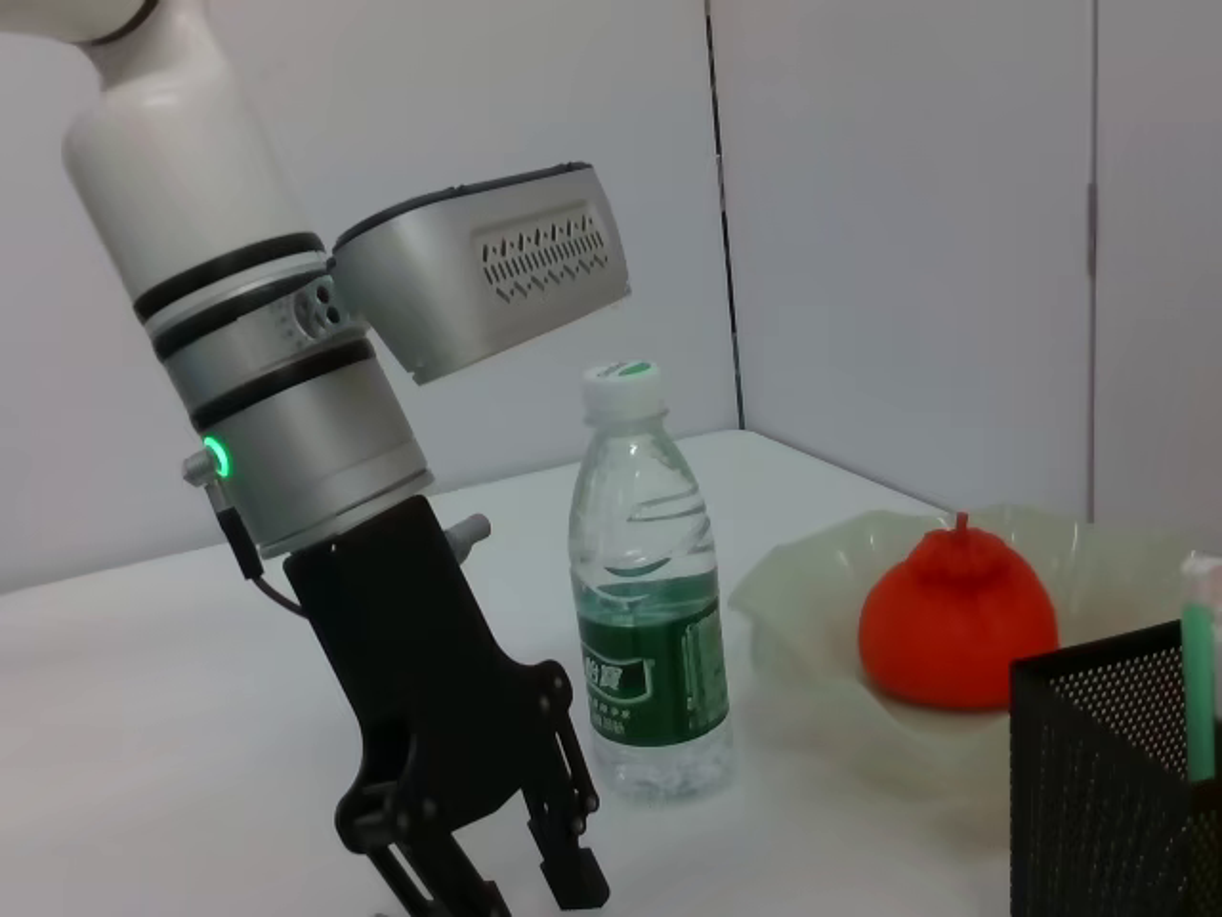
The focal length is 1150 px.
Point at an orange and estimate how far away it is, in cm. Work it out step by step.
Pixel: (957, 618)
Edge pixels: (895, 700), (1019, 552)
Apparent size = sqrt((1019 - 895)**2 + (700 - 552)**2) = 193 px
Physical size ~ 8.6 cm
Depth = focal length * physical size / apparent size = 1150 * 8.6 / 193 = 51.2 cm
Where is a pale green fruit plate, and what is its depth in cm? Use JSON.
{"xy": [841, 575], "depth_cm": 57.8}
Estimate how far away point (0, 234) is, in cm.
76.7
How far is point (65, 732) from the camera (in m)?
0.596
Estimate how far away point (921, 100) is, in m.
0.694
